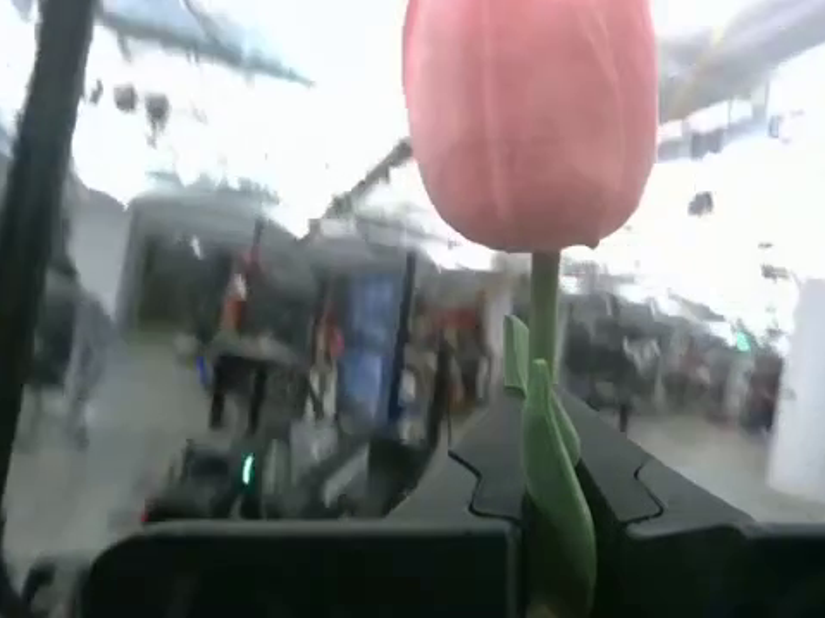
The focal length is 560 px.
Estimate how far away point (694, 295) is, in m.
4.900
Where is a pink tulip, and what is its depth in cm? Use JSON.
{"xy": [531, 69], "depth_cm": 7.6}
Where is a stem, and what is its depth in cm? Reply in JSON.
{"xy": [546, 259], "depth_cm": 8.5}
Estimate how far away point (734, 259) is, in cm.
484.0
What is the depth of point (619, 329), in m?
5.017
